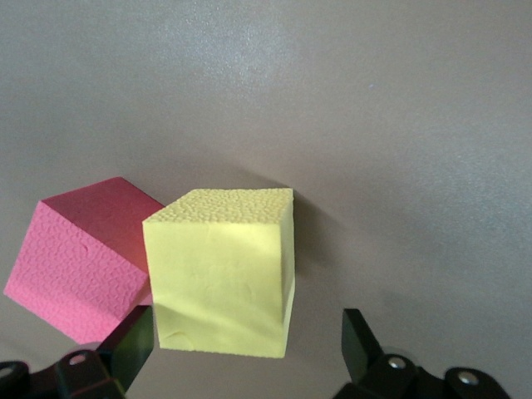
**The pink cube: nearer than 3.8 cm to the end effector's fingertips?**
No.

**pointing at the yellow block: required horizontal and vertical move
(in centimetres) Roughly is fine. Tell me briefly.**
Approximately 1 cm to the left and 3 cm up.

